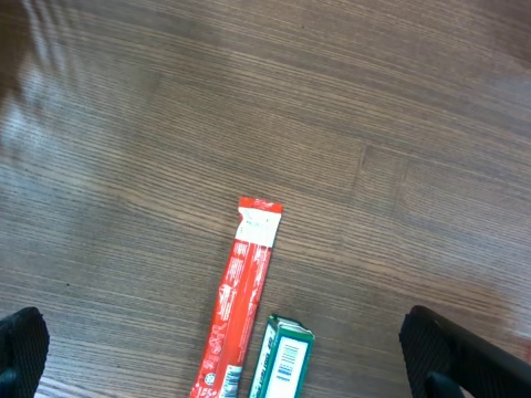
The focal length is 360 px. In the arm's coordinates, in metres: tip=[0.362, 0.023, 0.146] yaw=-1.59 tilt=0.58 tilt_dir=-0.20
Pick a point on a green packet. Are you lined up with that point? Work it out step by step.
Green packet: pixel (288, 338)
Spot straight below the gripper: (197, 272)
Error right in the image ≈ 0.056 m
Error up in the image ≈ -0.039 m
Image right, in the arm's axes = (cos(yaw), sin(yaw)) = (cos(-1.59), sin(-1.59)) = (-0.019, -1.000)
Image up, in the arm's axes = (-sin(yaw), cos(yaw)) = (1.000, -0.019)
Move = error right · image right + error up · image up = 0.056 · (-0.019, -1.000) + (-0.039) · (1.000, -0.019) = (-0.040, -0.055) m
Goal = tip + move = (0.362, 0.023) + (-0.040, -0.055) = (0.322, -0.032) m
Length of the move = √((-0.040)² + (-0.055)²) = 0.068 m
Lined up (within 0.02 m)? 0.068 ≥ 0.02, so no
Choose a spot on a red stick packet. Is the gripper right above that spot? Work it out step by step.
Red stick packet: pixel (261, 213)
Spot straight below the gripper: (197, 272)
Error right in the image ≈ 0.043 m
Error up in the image ≈ 0.041 m
Image right, in the arm's axes = (cos(yaw), sin(yaw)) = (cos(-1.59), sin(-1.59)) = (-0.019, -1.000)
Image up, in the arm's axes = (-sin(yaw), cos(yaw)) = (1.000, -0.019)
Move = error right · image right + error up · image up = 0.043 · (-0.019, -1.000) + 0.041 · (1.000, -0.019) = (0.040, -0.044) m
Goal = tip + move = (0.362, 0.023) + (0.040, -0.044) = (0.402, -0.021) m
Length of the move = √(0.040² + (-0.044)²) = 0.059 m
Lined up (within 0.02 m)? 0.059 ≥ 0.02, so no
